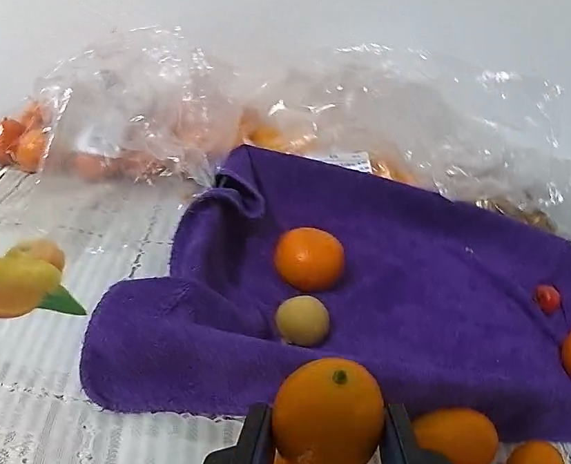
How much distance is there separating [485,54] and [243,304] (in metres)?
0.366

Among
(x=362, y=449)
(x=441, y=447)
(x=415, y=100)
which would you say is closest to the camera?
(x=362, y=449)

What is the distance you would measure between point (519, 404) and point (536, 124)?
0.998 feet

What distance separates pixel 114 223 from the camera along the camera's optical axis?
268 millimetres

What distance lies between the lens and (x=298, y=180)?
32.9cm

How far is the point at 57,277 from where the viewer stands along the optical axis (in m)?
0.214

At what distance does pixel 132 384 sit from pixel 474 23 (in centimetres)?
43.4

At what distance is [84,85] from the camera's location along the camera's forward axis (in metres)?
0.294

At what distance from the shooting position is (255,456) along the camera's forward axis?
8.8 cm

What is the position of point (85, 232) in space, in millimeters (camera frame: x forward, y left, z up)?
(253, 128, 4)

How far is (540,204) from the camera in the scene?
1.143ft

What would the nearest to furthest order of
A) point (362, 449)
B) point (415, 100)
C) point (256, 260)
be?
point (362, 449)
point (256, 260)
point (415, 100)

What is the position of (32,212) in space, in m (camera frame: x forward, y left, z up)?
(0.259, 0.175, 0.021)

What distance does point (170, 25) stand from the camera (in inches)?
14.76

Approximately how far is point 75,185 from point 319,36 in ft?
0.840

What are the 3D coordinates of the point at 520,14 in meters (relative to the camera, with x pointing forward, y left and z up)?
(0.362, -0.237, 0.246)

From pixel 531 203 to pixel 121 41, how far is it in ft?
1.285

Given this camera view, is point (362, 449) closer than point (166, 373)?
Yes

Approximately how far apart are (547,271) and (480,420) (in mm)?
233

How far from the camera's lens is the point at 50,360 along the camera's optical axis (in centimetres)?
16.9

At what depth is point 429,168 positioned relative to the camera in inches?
14.16

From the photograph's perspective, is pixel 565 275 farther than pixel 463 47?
No
